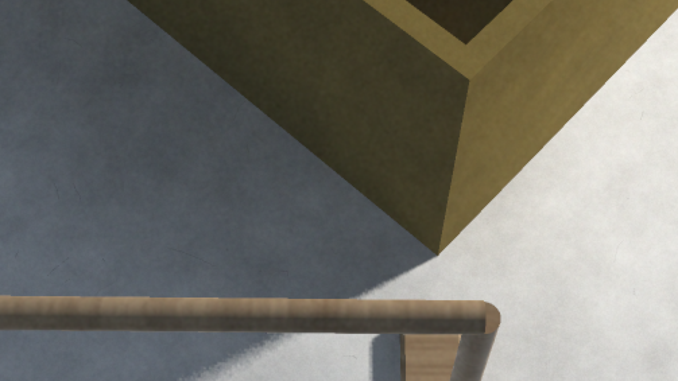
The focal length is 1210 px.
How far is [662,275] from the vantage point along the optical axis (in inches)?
24.36

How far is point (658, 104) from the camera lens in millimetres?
665

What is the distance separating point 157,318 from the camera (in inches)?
14.64

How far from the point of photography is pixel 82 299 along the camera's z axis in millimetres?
375

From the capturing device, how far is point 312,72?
0.576m

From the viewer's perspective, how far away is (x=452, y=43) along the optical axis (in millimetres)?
479
